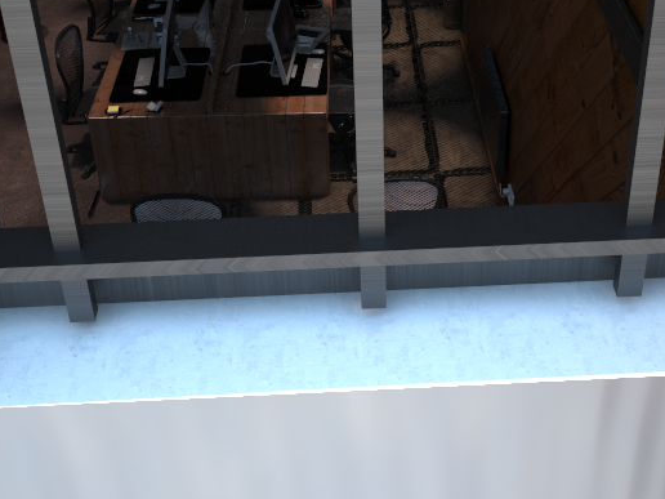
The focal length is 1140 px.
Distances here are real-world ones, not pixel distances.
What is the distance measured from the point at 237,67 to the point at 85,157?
1.48m

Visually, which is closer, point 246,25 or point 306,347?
point 306,347

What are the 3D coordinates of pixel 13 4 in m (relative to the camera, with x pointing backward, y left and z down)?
(-2.27, 0.64, -0.49)

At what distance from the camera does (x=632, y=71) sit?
14.9ft

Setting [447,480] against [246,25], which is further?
[246,25]

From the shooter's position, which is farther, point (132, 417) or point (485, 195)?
point (485, 195)

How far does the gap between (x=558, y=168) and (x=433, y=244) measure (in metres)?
4.01

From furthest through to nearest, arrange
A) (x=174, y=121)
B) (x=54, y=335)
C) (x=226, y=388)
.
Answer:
1. (x=174, y=121)
2. (x=54, y=335)
3. (x=226, y=388)

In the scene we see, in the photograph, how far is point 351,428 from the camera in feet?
11.5

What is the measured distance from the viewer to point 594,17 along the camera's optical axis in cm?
536

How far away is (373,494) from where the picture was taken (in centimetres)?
370

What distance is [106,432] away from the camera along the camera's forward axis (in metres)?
3.50

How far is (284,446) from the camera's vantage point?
3.56 meters

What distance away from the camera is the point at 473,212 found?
271 centimetres

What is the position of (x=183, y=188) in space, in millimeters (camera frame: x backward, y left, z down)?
(-8696, 1128, -462)

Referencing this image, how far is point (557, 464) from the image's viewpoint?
11.9ft

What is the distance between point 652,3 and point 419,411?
1588 mm

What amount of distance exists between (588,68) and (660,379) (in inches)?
98.5

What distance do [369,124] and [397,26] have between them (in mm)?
8707

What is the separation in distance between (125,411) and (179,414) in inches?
6.3

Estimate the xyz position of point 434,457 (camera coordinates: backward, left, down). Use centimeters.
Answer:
(-360, -32, 64)

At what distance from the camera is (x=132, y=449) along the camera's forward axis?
355cm

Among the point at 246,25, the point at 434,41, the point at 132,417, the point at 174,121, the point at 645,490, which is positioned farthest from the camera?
the point at 434,41
